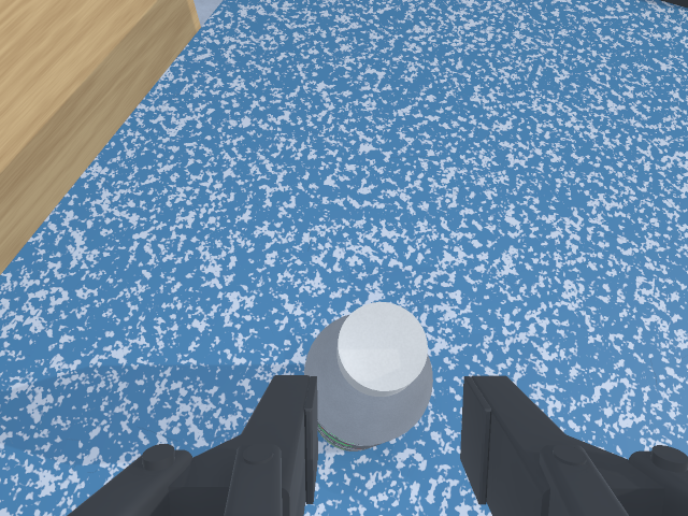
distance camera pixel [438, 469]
0.287m.
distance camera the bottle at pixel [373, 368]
0.144m.
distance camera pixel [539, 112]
0.422m.
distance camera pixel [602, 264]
0.355m.
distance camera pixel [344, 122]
0.407m.
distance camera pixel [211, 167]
0.380m.
